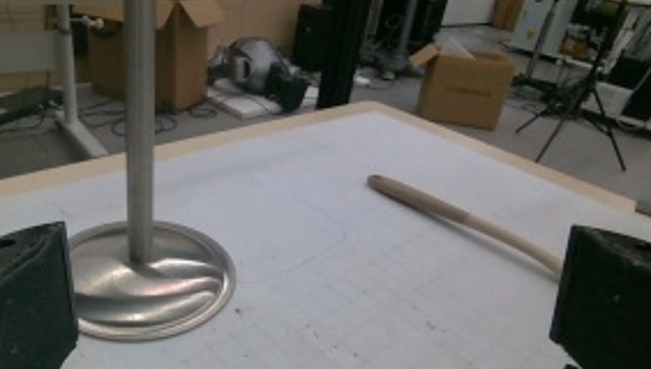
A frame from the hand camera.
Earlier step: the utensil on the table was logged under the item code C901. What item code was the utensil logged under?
C901
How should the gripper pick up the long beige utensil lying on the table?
Close the fingers across its narrow handle, then lift it gently so it doesn't twist or slip.
Guess how far the spot at <303, 5> is from the lens. A rough figure will do.
Around 3.2 m.
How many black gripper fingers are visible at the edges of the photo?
There are two black gripper fingers.
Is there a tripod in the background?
Yes, a black tripod stands in the background on the right.
am i right that the spot at <458, 19> is further from camera than the handle at <467, 220>
(yes/no)
Yes.
